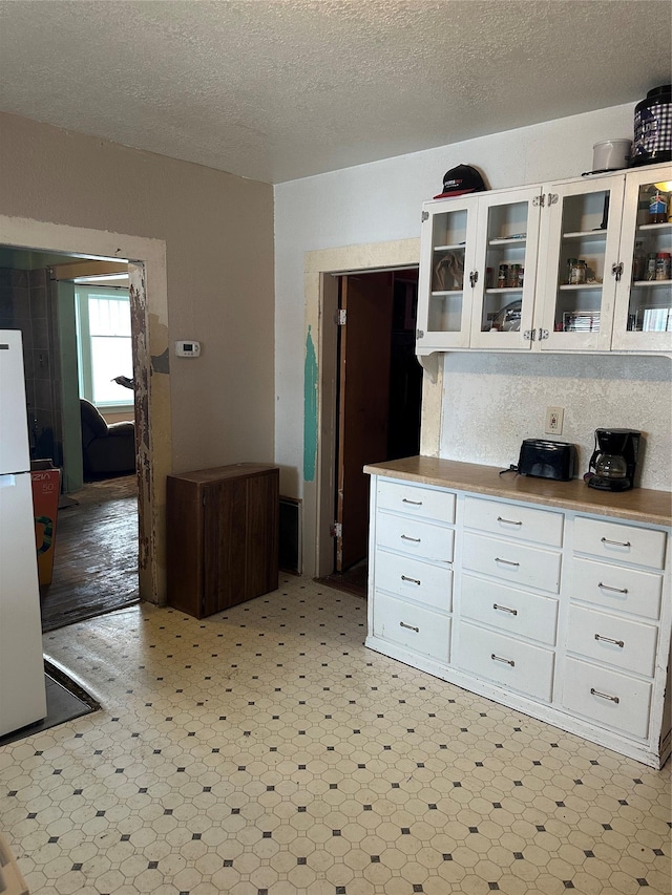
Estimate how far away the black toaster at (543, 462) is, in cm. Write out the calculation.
Edge pixels: (518, 457), (577, 464)
Real span: about 26.7 cm
Apparent span = sqrt((577 - 518)^2 + (464 - 457)^2) = 59 px
Focal length: about 630 px
Depth = focal length * real span / apparent span = 630 * 26.7 / 59 = 285.1 cm
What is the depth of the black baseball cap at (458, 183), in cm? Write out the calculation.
Edge pixels: (434, 197), (488, 188)
Real span: about 26.1 cm
Apparent span = sqrt((488 - 434)^2 + (197 - 188)^2) = 55 px
Depth = focal length * real span / apparent span = 630 * 26.1 / 55 = 299.0 cm
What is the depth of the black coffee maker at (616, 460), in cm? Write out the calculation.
Edge pixels: (613, 428), (614, 492)
Real span: about 26.5 cm
Apparent span = sqrt((614 - 613)^2 + (492 - 428)^2) = 64 px
Depth = focal length * real span / apparent span = 630 * 26.5 / 64 = 260.9 cm
